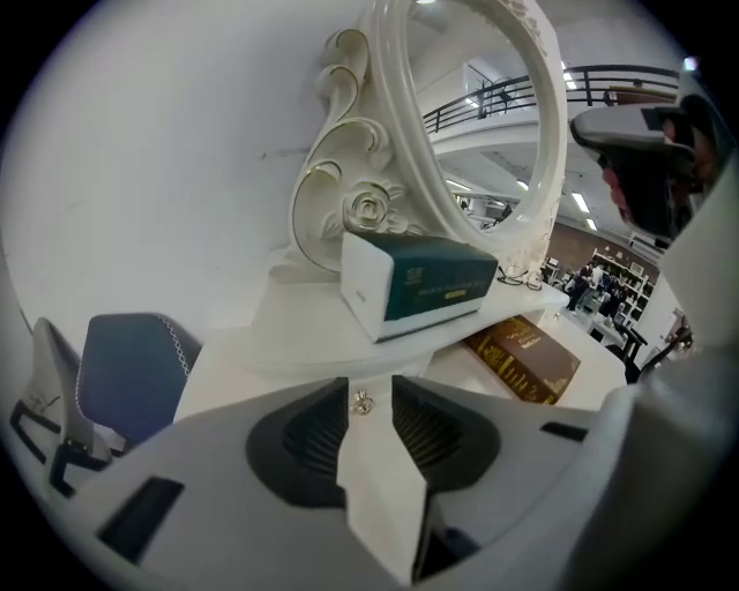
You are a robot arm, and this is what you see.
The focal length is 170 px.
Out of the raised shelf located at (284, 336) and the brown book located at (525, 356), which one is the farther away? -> brown book
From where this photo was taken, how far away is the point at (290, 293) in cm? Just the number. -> 21.6
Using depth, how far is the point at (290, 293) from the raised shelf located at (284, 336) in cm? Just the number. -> 8.3
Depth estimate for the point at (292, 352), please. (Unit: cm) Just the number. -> 13.3
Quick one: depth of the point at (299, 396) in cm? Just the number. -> 7.2
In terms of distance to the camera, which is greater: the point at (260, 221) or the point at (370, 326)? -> point at (260, 221)
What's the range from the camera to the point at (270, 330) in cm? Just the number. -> 15.1
